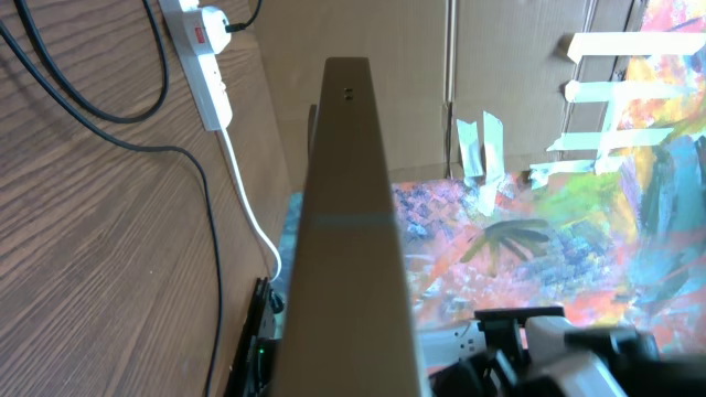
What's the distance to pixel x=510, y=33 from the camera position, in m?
around 0.824 m
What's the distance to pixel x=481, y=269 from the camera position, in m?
around 1.250 m
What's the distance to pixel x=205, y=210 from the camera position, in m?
around 0.473 m
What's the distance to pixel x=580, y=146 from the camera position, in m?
around 0.990 m
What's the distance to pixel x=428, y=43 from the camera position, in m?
around 0.833 m
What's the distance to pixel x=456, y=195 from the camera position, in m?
around 1.075 m
